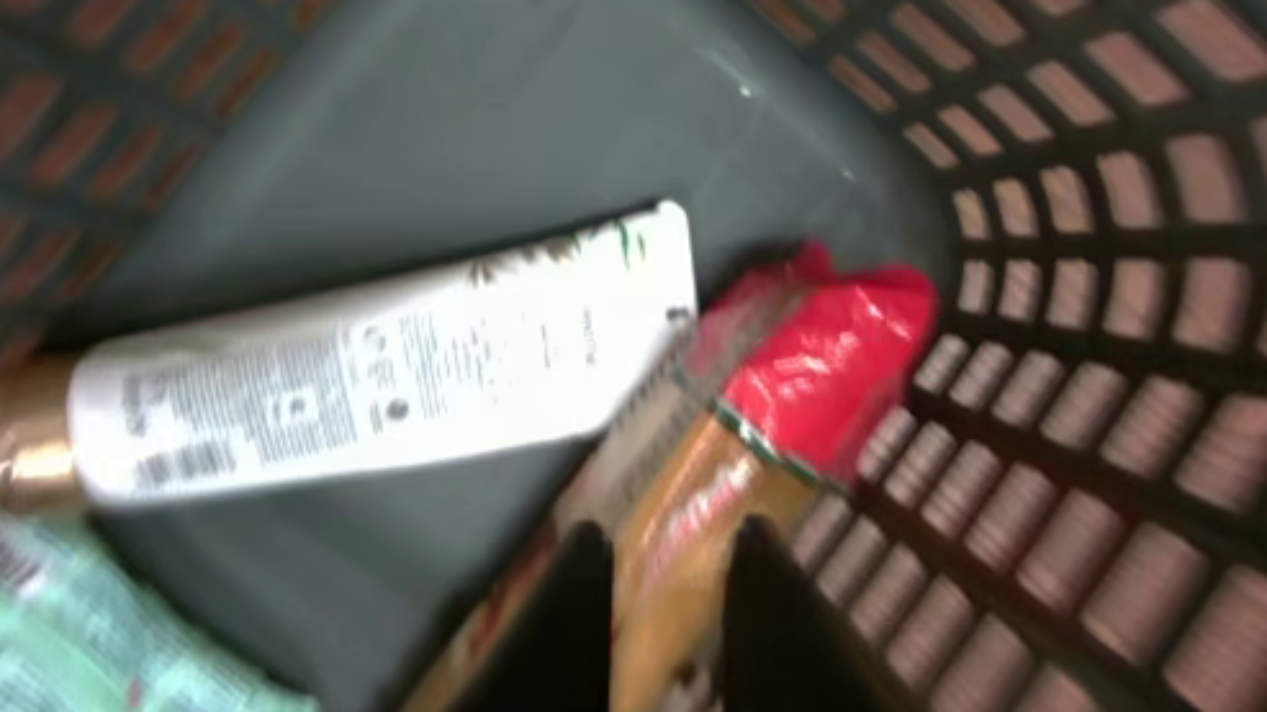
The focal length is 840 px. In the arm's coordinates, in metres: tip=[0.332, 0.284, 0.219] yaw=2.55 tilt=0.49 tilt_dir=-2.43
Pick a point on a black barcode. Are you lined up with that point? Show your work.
Black barcode: pixel (196, 461)
Where the gripper would land: (576, 381)
Error right in the image ≈ -0.109 m
Error up in the image ≈ -0.022 m
Image right, in the arm's axes = (cos(yaw), sin(yaw)) = (cos(2.55), sin(2.55)) = (-0.830, 0.558)
Image up, in the arm's axes = (-sin(yaw), cos(yaw)) = (-0.558, -0.830)
Move = error right × image right + error up × image up = -0.109 × (-0.830, 0.558) + (-0.022) × (-0.558, -0.830) = (0.103, -0.043) m
Goal = tip + move = (0.332, 0.284) + (0.103, -0.043) = (0.435, 0.241) m
Distance to move = √(0.103² + (-0.043)²) = 0.112 m
Lined up (within 0.02 m)? 0.112 ≥ 0.02, so no
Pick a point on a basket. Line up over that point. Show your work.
Basket: pixel (271, 47)
Where the gripper would land: (576, 381)
Error right in the image ≈ -0.093 m
Error up in the image ≈ 0.100 m
Image right, in the arm's axes = (cos(yaw), sin(yaw)) = (cos(2.55), sin(2.55)) = (-0.830, 0.558)
Image up, in the arm's axes = (-sin(yaw), cos(yaw)) = (-0.558, -0.830)
Move = error right × image right + error up × image up = -0.093 × (-0.830, 0.558) + 0.100 × (-0.558, -0.830) = (0.021, -0.135) m
Goal = tip + move = (0.332, 0.284) + (0.021, -0.135) = (0.353, 0.149) m
Distance to move = √(0.021² + (-0.135)²) = 0.137 m
Lined up before the move (within 0.02 m)? 0.137 ≥ 0.02, so no
